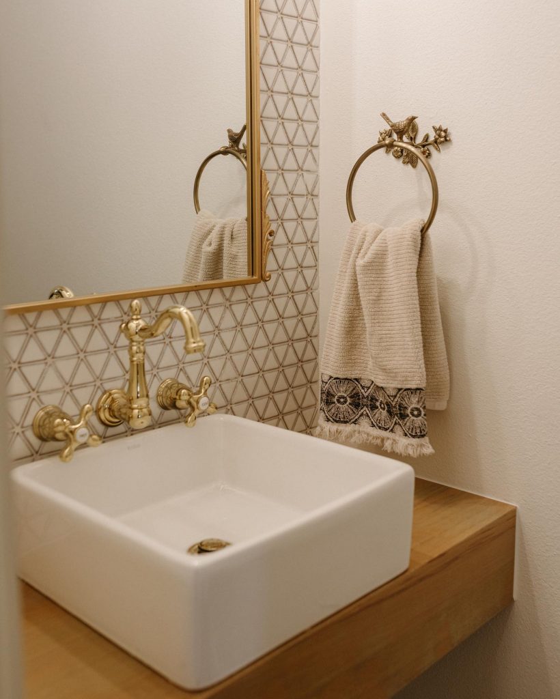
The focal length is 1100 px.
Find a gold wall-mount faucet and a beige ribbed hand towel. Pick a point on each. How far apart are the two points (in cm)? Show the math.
Gold wall-mount faucet: at (137, 382), depth ≈ 164.1 cm
Beige ribbed hand towel: at (384, 343), depth ≈ 174.4 cm
Difference in the image plane ≈ 38.6 cm
Depth difference = 174.4 − 164.1 = 10.3 cm
Total distance = √(difference in the image plane² + depth difference²) = √(38.6² + 10.3²) = 40.0 cm
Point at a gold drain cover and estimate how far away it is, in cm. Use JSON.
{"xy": [207, 546], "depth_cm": 155.0}
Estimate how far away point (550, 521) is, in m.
1.71
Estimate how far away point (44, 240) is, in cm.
157.9
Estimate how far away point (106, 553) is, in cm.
138.3
